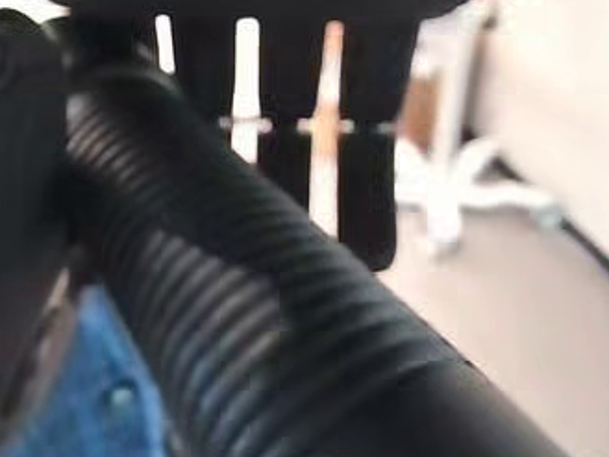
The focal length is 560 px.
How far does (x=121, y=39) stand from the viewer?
3.63 inches

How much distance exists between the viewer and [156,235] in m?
0.073

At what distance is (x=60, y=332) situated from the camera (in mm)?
89

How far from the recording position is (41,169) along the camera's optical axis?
0.071 meters

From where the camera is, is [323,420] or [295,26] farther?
[295,26]

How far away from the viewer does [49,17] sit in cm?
8.2

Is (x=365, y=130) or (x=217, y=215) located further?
(x=365, y=130)

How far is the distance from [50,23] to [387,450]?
0.254 ft

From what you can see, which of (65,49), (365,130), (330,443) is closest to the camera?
(330,443)

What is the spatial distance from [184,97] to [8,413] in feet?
0.202

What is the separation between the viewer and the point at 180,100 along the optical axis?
93mm

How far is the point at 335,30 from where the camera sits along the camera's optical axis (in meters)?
0.113

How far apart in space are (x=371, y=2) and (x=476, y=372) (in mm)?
51

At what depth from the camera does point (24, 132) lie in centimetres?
6.6

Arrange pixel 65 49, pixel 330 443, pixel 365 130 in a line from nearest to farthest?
1. pixel 330 443
2. pixel 65 49
3. pixel 365 130

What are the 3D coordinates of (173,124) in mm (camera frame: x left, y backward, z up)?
(21, -85, 16)

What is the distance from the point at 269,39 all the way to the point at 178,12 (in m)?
0.040

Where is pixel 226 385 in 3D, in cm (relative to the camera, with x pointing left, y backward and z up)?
(0.9, -6.3, -1.8)

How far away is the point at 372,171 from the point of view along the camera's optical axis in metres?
0.137

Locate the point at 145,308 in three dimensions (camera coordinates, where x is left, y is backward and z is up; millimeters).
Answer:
(21, -71, -10)

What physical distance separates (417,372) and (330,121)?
3.15 inches
